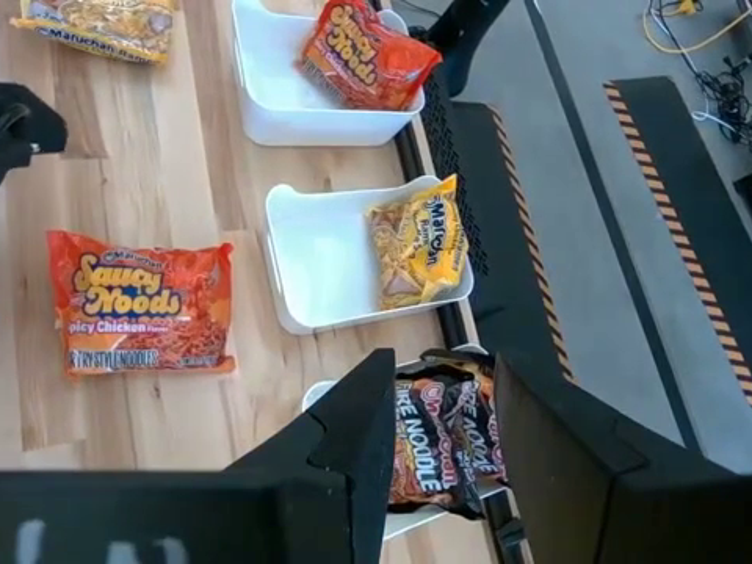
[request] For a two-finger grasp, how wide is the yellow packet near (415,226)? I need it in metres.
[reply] 0.096 m
